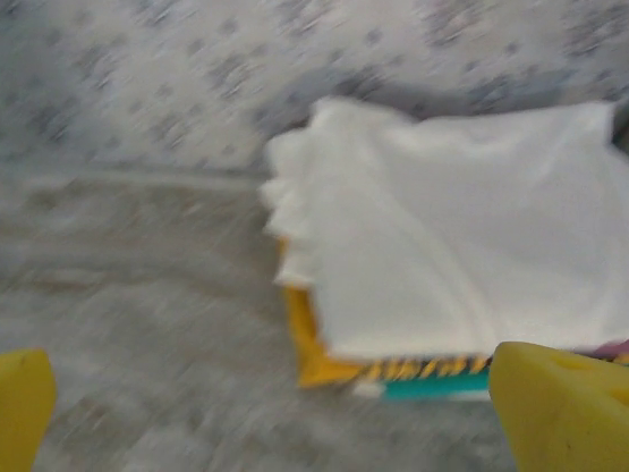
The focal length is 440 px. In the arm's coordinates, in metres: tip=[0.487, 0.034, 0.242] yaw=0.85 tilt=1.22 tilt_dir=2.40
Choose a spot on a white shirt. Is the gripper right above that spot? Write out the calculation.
White shirt: at (459, 245)
Spot straight below the gripper: below the image
Gap right in the image ≈ 0.122 m
Gap up in the image ≈ 0.128 m
Image right, in the arm's axes = (cos(yaw), sin(yaw)) = (cos(0.85), sin(0.85)) = (0.660, 0.751)
Image up, in the arm's axes = (-sin(yaw), cos(yaw)) = (-0.751, 0.660)
Move = gap right · image right + gap up · image up = 0.122 · (0.660, 0.751) + 0.128 · (-0.751, 0.660) = (-0.016, 0.176) m
Goal = tip + move = (0.487, 0.034) + (-0.016, 0.176) = (0.471, 0.210) m
Distance to move = √((-0.016)² + 0.176²) = 0.177 m
Lined up (within 0.02 m)? 0.177 ≥ 0.02, so no
